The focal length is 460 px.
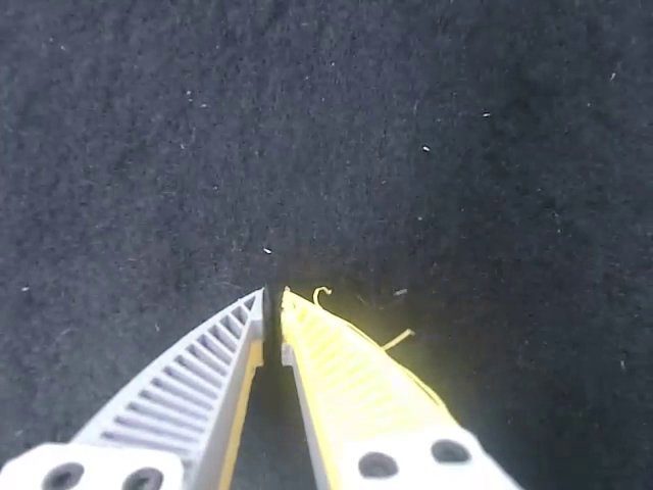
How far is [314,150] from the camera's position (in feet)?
0.416

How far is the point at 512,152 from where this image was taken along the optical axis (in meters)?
0.129

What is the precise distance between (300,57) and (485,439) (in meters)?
0.115

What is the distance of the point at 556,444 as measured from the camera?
12.7cm

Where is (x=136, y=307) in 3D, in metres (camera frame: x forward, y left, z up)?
(0.123, 0.047, -0.018)

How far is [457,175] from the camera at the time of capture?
12.9 centimetres

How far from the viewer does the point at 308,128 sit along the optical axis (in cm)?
12.7

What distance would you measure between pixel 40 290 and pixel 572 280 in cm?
14.3

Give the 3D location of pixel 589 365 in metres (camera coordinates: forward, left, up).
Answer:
(0.128, -0.075, -0.035)

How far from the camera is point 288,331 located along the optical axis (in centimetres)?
10.9

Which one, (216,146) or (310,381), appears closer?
(310,381)

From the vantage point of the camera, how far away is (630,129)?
0.429ft

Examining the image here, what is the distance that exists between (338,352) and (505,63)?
9.3cm

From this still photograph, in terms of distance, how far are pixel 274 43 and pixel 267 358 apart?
85 millimetres

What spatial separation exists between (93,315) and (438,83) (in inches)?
4.42

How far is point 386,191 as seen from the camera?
5.02 inches

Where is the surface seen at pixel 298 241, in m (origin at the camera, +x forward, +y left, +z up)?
(0.126, 0.004, -0.001)

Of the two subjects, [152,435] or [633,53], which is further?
[633,53]

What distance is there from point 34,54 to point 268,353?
10.1 cm

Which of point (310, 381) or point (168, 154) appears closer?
point (310, 381)

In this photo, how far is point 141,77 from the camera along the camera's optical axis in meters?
0.125
